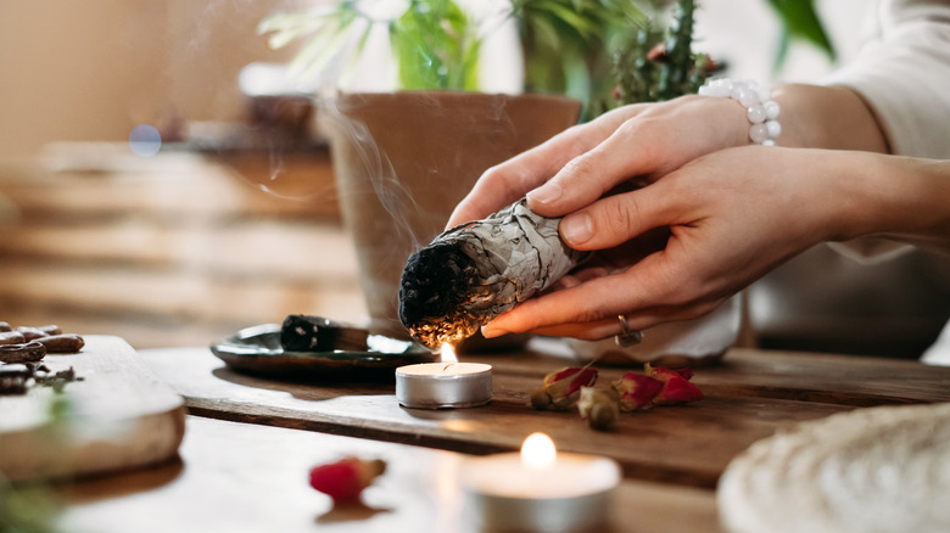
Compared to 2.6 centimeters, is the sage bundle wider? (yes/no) yes
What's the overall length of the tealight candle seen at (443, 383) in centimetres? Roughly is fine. roughly 4 centimeters
